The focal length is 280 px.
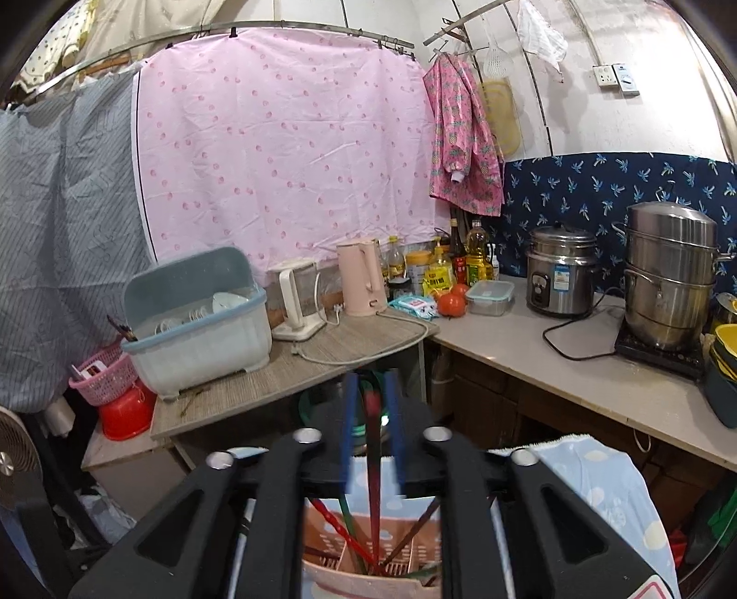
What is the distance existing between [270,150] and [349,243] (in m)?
0.415

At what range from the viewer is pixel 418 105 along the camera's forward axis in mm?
1027

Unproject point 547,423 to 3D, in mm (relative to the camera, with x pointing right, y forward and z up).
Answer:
(467, 605, -297)

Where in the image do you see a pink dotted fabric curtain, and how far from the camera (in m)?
[286,152], 0.818 m

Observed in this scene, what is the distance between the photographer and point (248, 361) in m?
0.674

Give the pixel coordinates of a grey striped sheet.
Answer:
[65, 221]

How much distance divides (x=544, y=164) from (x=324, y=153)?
826 millimetres

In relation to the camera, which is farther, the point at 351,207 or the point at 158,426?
the point at 351,207

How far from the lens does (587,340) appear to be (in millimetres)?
609

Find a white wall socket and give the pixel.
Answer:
(606, 76)

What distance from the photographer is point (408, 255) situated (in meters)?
1.084

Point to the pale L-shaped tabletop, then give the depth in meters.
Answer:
(544, 364), 0.570 meters

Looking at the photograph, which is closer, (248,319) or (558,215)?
(248,319)

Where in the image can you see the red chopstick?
[374,479]

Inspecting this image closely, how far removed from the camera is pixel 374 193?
1047mm

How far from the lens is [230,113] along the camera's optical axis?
670mm

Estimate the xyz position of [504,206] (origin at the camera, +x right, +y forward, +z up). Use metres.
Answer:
(0.583, 1.096, 0.452)

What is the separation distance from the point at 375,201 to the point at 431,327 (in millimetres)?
555

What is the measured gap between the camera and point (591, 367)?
0.509 metres

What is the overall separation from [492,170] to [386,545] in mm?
1220

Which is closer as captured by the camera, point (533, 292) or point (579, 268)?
point (579, 268)

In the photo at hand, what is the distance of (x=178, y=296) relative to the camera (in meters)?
0.720

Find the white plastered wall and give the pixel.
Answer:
(645, 120)
